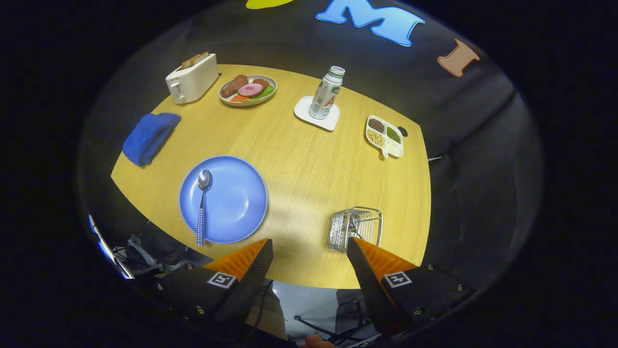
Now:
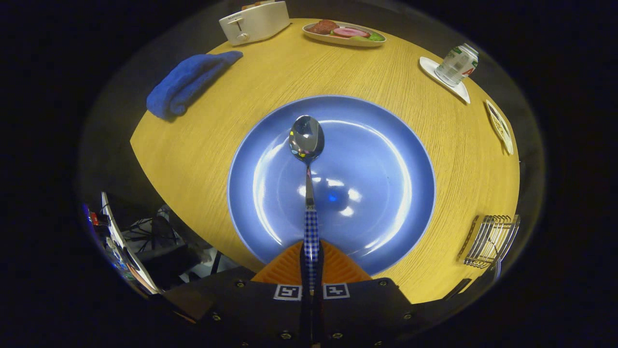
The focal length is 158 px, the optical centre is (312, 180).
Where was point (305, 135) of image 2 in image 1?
[203, 179]
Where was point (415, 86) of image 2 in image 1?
[274, 138]
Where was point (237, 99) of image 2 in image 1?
[178, 161]
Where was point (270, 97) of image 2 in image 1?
[193, 160]
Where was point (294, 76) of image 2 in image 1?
[204, 146]
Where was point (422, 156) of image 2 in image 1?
[257, 184]
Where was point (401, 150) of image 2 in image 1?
[248, 183]
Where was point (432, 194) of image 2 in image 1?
[262, 201]
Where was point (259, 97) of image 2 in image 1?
[188, 160]
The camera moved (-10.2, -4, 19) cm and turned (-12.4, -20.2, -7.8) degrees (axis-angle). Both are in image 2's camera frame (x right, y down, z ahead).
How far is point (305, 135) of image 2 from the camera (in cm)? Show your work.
Match in image 1: (203, 179)
Lens distortion: too large to triangulate
Depth ≈ 14.0 cm
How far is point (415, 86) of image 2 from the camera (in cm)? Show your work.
Match in image 1: (274, 138)
Lens distortion: too large to triangulate
Depth ≈ 16.1 cm
